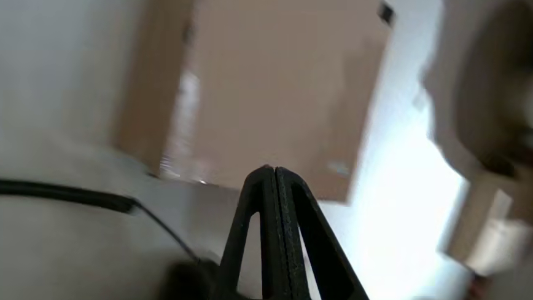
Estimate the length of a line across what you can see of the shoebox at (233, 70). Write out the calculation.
Physical span ~ 35.9 cm
Endpoints: (138, 49), (370, 101)
Span in pixels = sqrt((370 - 138)**2 + (101 - 49)**2) = 238 px
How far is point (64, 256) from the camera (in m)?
0.580
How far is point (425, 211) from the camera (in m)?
1.080
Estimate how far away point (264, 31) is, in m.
0.491
